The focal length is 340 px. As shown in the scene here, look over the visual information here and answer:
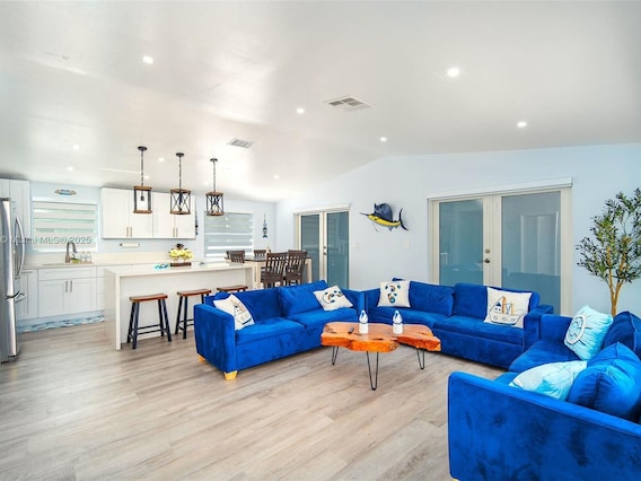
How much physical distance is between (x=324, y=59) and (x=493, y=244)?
151 inches

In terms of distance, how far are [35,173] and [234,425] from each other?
17.4 feet

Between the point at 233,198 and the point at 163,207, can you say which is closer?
the point at 163,207

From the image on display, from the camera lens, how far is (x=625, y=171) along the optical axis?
4016mm

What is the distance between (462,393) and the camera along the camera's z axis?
6.03 ft

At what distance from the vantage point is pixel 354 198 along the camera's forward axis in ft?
22.6

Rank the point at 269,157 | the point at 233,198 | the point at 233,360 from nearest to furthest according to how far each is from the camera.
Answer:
the point at 233,360, the point at 269,157, the point at 233,198

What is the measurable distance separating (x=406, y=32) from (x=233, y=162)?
4.01m

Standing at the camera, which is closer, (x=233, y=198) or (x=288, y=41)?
(x=288, y=41)

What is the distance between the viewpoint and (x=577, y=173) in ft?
14.2

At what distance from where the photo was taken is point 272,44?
2401 millimetres

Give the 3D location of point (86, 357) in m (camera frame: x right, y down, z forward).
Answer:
(-2.71, 1.35, 3.80)

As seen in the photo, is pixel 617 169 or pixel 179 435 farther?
pixel 617 169

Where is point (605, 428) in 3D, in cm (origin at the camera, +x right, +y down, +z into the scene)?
(116, 77, 143)

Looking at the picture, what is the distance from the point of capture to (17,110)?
344 cm

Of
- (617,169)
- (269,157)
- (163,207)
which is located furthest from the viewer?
(163,207)

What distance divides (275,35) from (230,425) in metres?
2.77

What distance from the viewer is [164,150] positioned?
489 cm

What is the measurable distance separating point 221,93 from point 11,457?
126 inches

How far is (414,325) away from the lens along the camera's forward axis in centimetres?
367

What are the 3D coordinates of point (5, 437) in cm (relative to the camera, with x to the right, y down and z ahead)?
(-218, 136, 225)

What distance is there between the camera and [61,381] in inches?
124

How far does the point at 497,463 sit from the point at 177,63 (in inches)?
134
